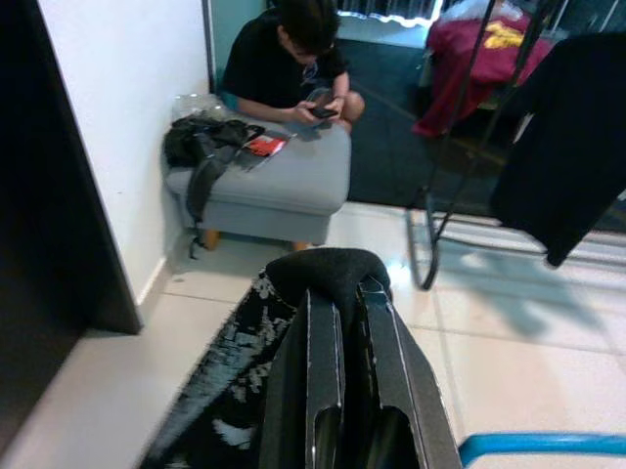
depth to the surface at [406, 444] = 6.3 centimetres
the surface at [536, 33] vs the surface at [167, 247] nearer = the surface at [536, 33]
farther from camera (the surface at [209, 22] vs the surface at [177, 178]) = the surface at [209, 22]
the surface at [407, 424] distance from lens = 6.4 centimetres
the surface at [85, 129] depth value = 78.9 centimetres
